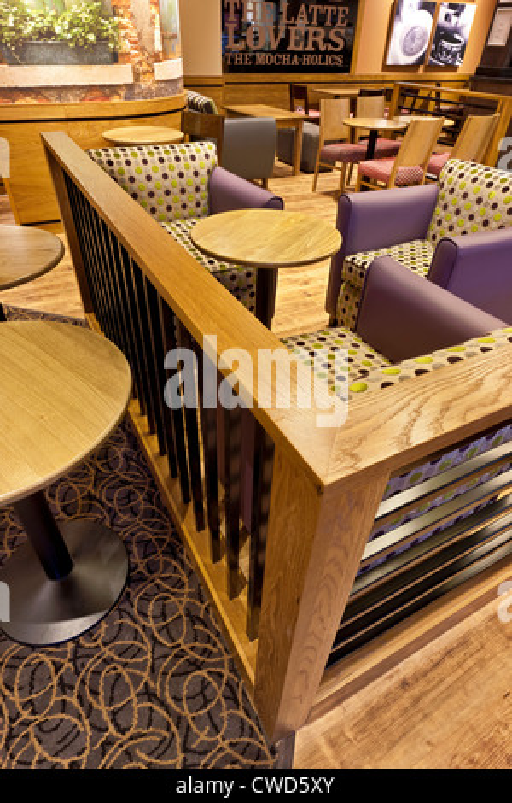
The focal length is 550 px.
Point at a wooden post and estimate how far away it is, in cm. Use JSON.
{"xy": [306, 586], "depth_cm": 153.5}
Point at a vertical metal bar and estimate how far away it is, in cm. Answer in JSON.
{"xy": [258, 523], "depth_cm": 182.0}
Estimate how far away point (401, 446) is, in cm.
134.8
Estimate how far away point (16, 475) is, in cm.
164.7
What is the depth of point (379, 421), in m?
1.407
